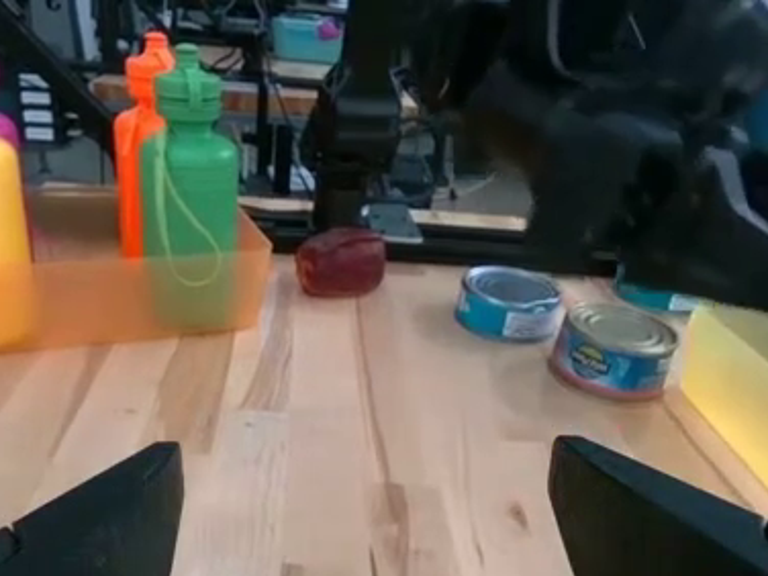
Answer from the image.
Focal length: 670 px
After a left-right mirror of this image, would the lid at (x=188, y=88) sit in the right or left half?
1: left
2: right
2
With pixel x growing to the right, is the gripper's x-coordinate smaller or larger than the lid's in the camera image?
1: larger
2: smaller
1
